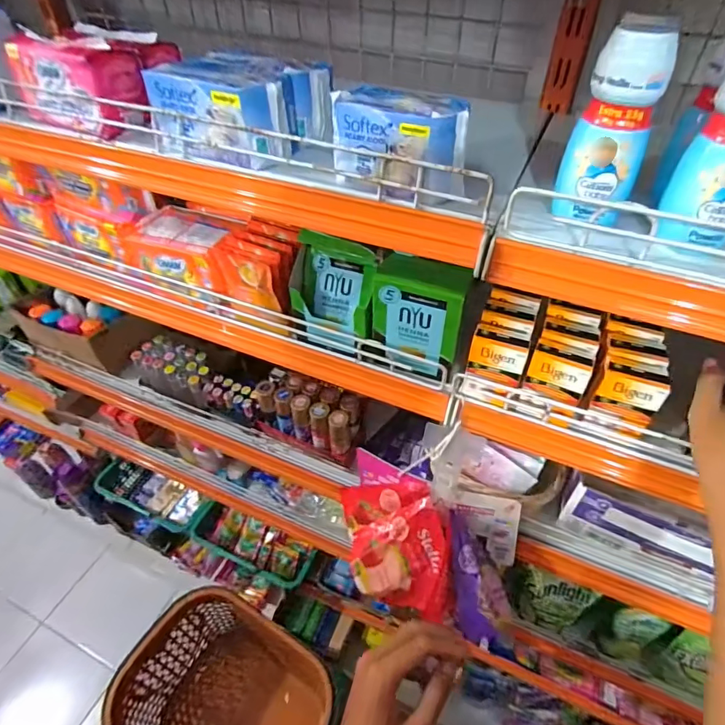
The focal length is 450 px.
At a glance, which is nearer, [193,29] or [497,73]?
[497,73]

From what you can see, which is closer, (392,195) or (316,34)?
(392,195)

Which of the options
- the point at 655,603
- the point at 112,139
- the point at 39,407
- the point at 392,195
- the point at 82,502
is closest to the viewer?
the point at 392,195

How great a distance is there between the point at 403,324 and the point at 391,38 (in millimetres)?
436

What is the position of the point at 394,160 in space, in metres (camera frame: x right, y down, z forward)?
(0.026, -0.164, 0.355)

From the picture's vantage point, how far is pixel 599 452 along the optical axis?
44.6 centimetres

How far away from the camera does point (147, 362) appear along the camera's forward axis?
2.693 ft

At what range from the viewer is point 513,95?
57.6cm

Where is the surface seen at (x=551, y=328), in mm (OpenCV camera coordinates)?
(189, -34, 439)

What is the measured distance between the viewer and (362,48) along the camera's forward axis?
24.74 inches

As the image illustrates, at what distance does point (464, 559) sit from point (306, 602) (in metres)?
0.879

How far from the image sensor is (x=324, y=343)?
1.735 ft

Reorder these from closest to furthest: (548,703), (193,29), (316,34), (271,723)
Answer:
1. (316,34)
2. (193,29)
3. (271,723)
4. (548,703)

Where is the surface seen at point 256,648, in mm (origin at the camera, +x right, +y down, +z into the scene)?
(-207, 564, 930)

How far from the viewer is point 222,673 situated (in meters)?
0.910

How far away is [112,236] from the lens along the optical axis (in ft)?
1.899

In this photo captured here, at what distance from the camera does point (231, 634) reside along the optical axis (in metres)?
0.944

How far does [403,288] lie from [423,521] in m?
0.296

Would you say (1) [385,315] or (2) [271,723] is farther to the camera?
(2) [271,723]

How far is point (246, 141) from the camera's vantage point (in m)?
0.396

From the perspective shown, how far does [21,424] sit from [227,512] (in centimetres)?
101.5

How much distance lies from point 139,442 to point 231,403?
448mm

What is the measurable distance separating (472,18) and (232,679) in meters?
1.173
